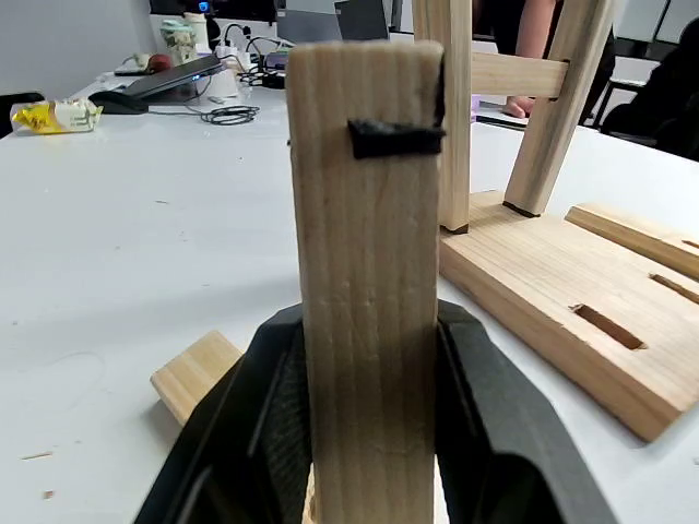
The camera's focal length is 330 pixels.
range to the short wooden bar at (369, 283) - 70mm.
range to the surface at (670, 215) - 387mm.
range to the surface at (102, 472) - 125mm.
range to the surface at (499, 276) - 218mm.
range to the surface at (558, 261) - 241mm.
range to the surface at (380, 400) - 75mm.
